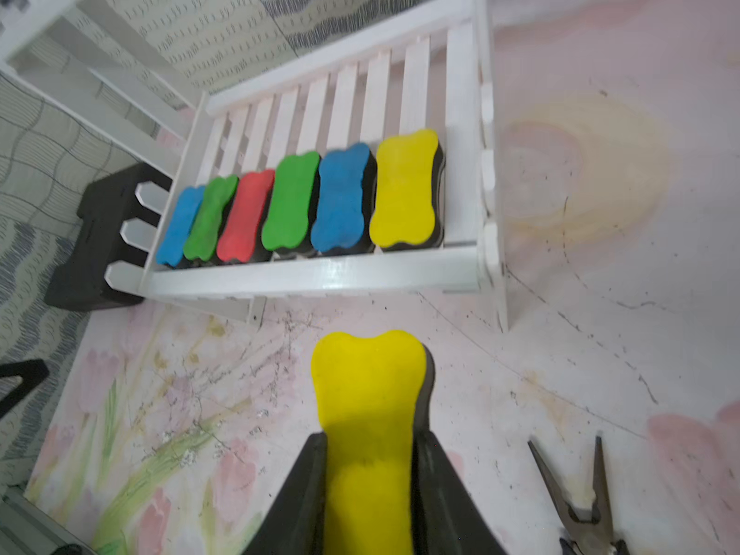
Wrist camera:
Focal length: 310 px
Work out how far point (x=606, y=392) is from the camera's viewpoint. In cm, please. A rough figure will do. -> It's 23 centimeters away.
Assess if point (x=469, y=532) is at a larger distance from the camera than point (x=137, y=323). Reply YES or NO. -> NO
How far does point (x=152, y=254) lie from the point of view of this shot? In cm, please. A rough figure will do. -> Point (x=152, y=254) sits about 27 centimeters away.
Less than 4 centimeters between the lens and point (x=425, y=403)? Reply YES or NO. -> NO
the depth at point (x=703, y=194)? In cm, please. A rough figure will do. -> 24 centimeters or so.
